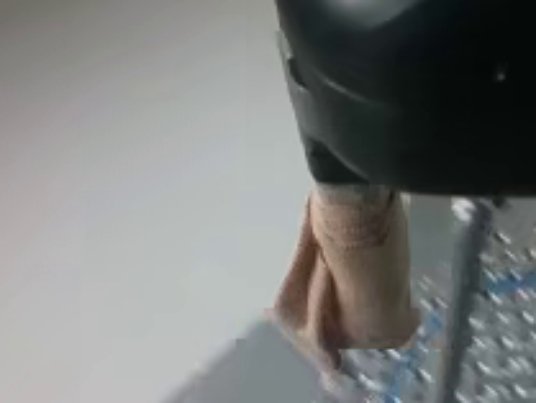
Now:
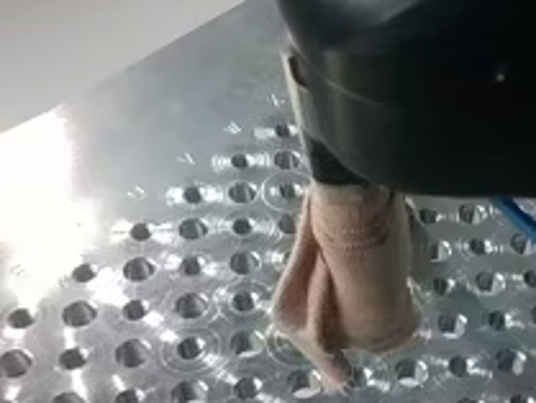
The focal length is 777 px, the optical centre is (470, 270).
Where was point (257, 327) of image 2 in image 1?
out of view
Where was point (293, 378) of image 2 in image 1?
out of view
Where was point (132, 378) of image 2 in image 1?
out of view
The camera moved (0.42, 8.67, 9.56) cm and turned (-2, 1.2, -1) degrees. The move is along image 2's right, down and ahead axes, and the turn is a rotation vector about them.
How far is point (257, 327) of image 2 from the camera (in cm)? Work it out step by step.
Same point in image 1: out of view, so can't triangulate
Depth by eye ≈ 21.5 cm
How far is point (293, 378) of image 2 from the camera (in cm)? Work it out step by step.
Same point in image 1: out of view, so can't triangulate
Depth by eye ≈ 20.7 cm
